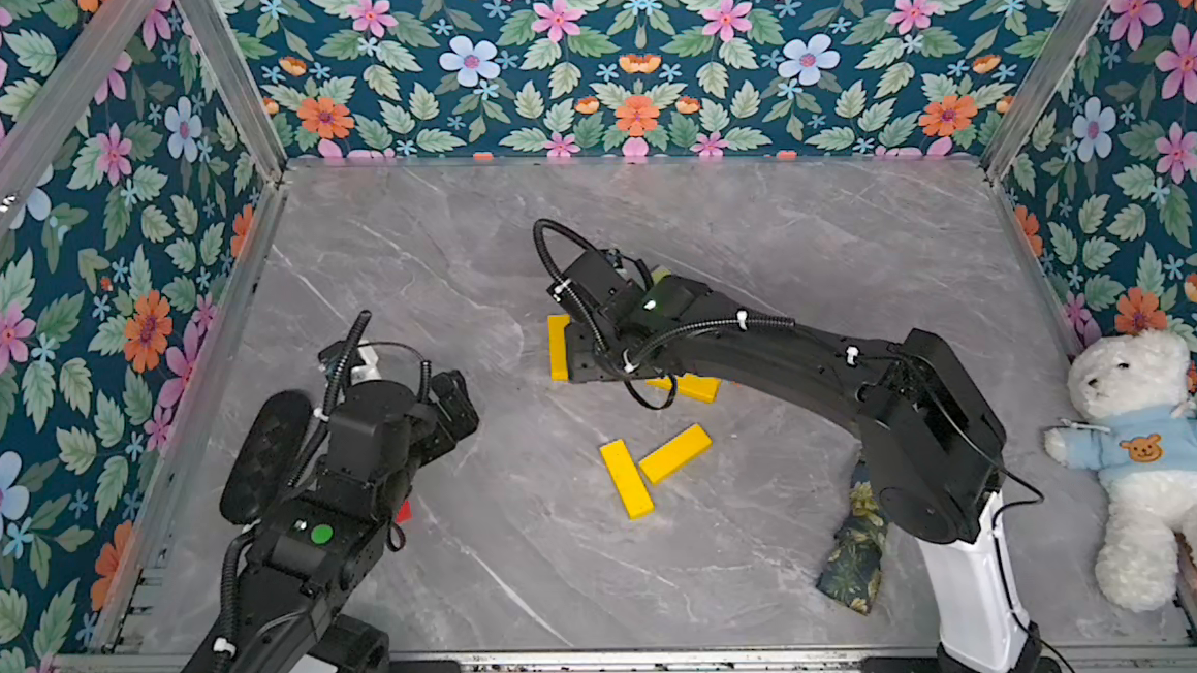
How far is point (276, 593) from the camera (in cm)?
53.2
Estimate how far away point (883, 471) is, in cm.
51.7
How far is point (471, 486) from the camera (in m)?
0.905
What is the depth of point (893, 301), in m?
1.067
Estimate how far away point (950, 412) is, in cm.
53.7
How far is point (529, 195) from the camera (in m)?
1.189
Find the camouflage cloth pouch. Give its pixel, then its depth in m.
(850, 572), 0.805 m
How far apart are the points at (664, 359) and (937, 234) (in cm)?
66.5
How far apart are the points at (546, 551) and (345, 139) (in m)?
0.731
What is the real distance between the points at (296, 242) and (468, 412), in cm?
53.5
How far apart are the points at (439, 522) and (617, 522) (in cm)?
20.4
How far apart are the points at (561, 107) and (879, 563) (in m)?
0.757
